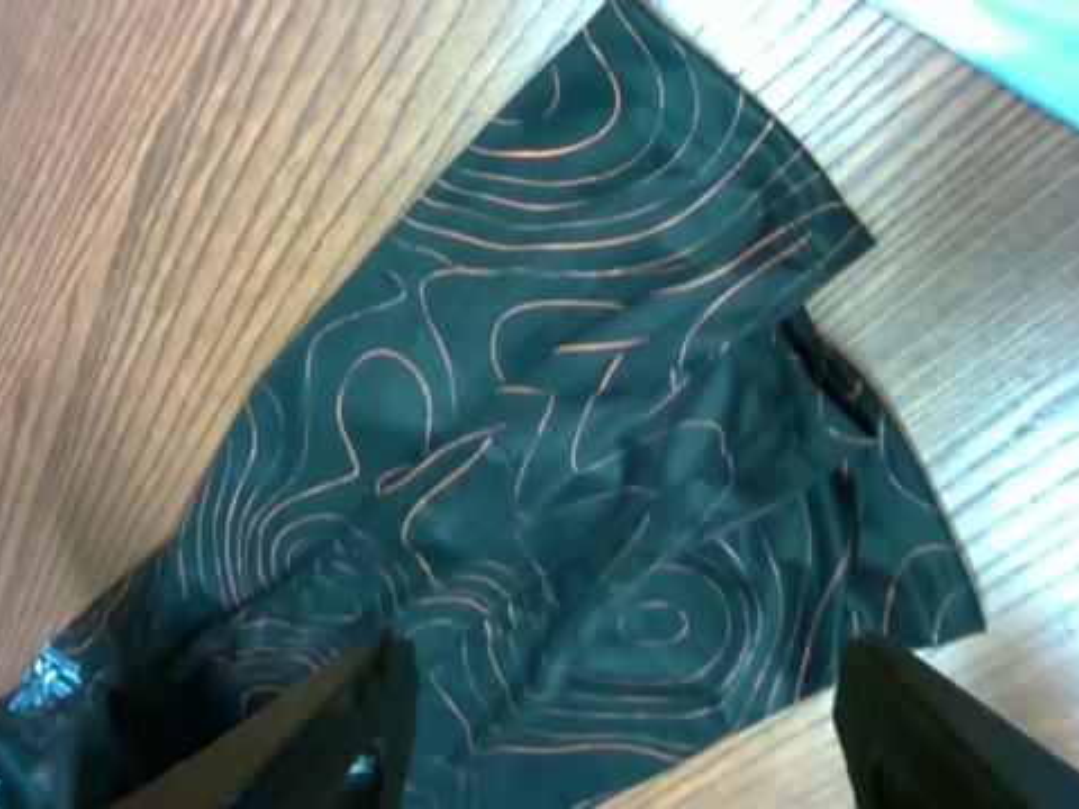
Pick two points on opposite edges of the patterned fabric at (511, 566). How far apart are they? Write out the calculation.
Real span ≈ 24.4 cm
Edge pixels: (279, 359), (708, 742)
Span in pixels = √((708 − 279)² + (742 − 359)²) = 575 px
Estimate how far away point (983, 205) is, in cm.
21.7
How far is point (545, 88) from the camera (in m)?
0.226
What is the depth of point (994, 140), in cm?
21.0
